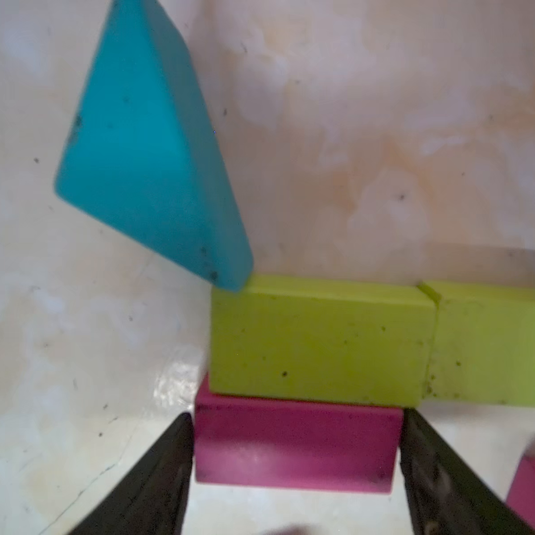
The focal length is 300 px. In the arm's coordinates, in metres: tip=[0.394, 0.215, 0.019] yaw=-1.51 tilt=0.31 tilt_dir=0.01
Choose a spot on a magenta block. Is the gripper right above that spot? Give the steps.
Magenta block: at (265, 442)
Where the gripper would land: (293, 434)
Offset right in the image ≈ -0.009 m
Offset up in the image ≈ 0.003 m
Image right, in the arm's axes = (cos(yaw), sin(yaw)) = (cos(-1.51), sin(-1.51)) = (0.061, -0.998)
Image up, in the arm's axes = (-sin(yaw), cos(yaw)) = (0.998, 0.061)
Move = offset right × image right + offset up × image up = -0.009 × (0.061, -0.998) + 0.003 × (0.998, 0.061) = (0.002, 0.009) m
New position = tip + move = (0.394, 0.215) + (0.002, 0.009) = (0.396, 0.224) m
Length of the move = √(0.002² + 0.009²) = 0.009 m
Lined up (within 0.02 m)? 0.009 < 0.02, so yes
